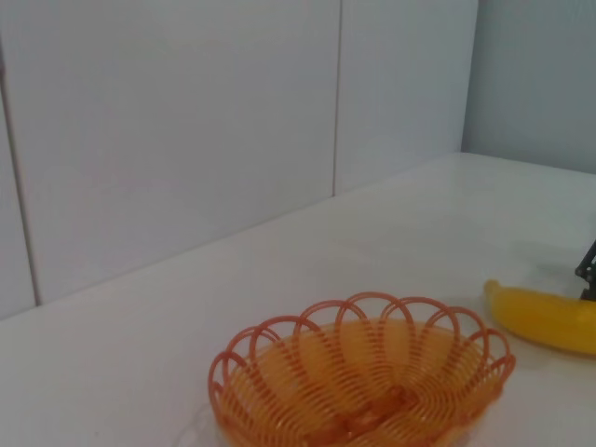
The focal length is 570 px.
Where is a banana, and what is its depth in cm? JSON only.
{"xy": [545, 316], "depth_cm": 39.5}
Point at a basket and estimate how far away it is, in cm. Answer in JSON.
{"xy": [363, 383], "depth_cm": 33.1}
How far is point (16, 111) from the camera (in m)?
0.388
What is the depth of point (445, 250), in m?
0.563
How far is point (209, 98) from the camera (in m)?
0.512
